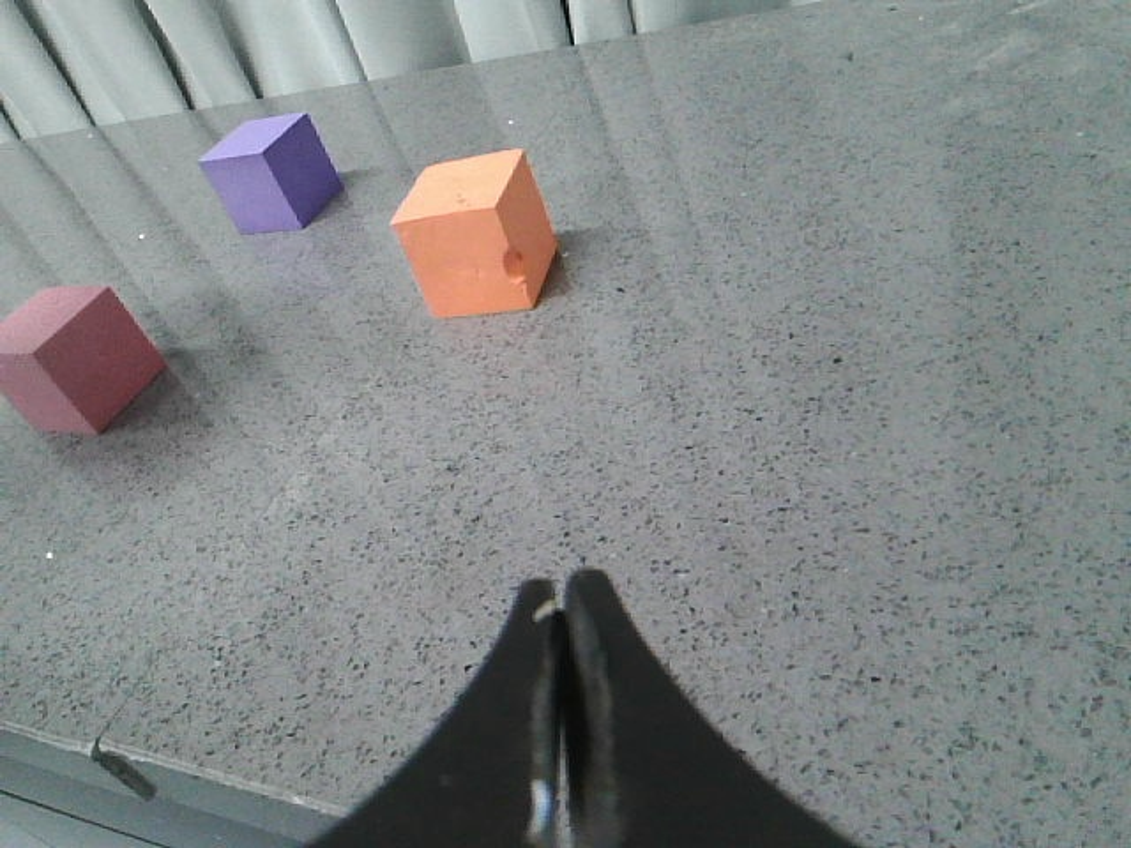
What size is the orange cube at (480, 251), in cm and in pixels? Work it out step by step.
Physical span ≈ 8.5 cm
Endpoints: (450, 161), (500, 312)
Apparent span = √((500 − 450)² + (312 − 161)²) = 159 px
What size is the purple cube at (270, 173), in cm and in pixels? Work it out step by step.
Physical span ≈ 8.8 cm
Endpoints: (245, 122), (298, 228)
Apparent span = √((298 − 245)² + (228 − 122)²) = 119 px
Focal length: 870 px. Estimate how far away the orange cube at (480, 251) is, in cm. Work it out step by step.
Depth = focal length × physical span ÷ apparent span = 870 × 8.5 ÷ 159 = 46.5 cm
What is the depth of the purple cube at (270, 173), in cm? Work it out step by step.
Depth = focal length × physical span ÷ apparent span = 870 × 8.8 ÷ 119 = 64.3 cm
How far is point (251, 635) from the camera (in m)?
0.34
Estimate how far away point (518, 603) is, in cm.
10.3
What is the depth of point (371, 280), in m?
0.53
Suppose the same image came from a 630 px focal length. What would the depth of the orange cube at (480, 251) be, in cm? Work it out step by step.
Depth = focal length × physical span ÷ apparent span = 630 × 8.5 ÷ 159 = 33.7 cm
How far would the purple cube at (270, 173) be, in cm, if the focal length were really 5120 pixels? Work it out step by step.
Depth = focal length × physical span ÷ apparent span = 5120 × 8.8 ÷ 119 = 378.6 cm
